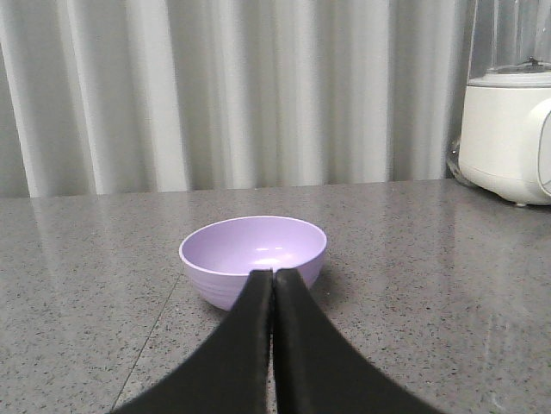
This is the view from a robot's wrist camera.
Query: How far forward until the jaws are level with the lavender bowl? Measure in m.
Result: ~0.275 meters.
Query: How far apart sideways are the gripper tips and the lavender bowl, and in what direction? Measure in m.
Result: Left 0.054 meters.
